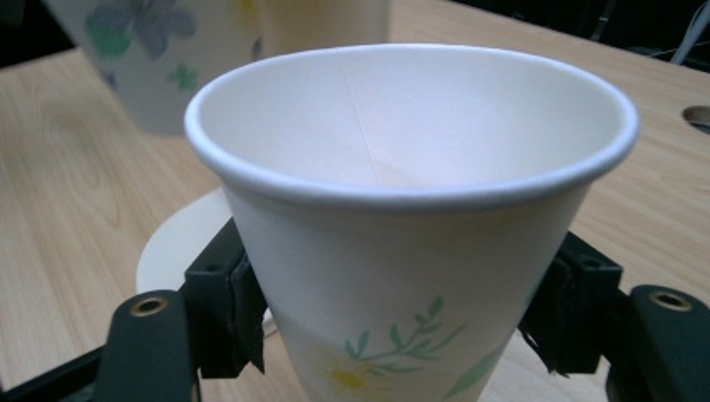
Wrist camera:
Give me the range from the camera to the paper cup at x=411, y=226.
4 centimetres
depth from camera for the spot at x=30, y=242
22 centimetres
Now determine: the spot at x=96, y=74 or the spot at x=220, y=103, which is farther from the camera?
The spot at x=96, y=74
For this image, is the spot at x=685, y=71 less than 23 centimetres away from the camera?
Nope
